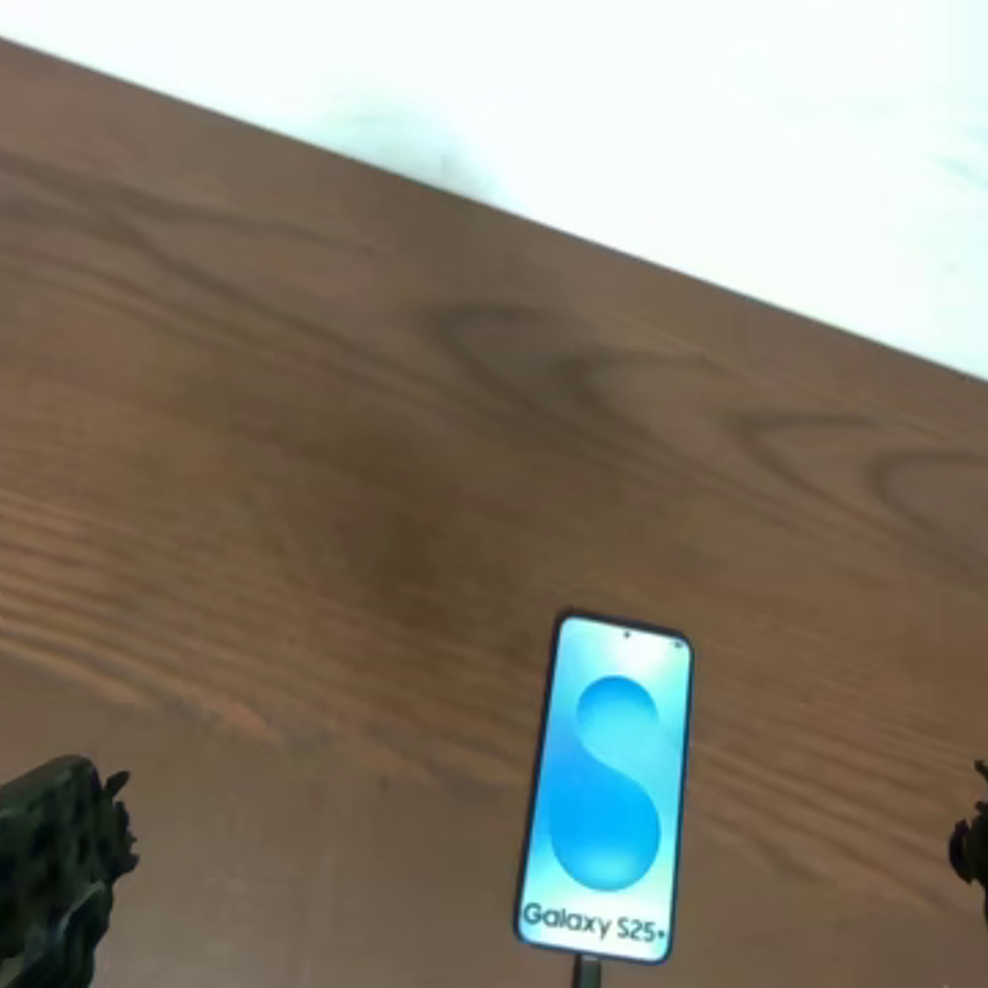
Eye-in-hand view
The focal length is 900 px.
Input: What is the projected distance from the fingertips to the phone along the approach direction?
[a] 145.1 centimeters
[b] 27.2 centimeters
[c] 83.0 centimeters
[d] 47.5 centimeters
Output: b
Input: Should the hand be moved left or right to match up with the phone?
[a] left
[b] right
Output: b
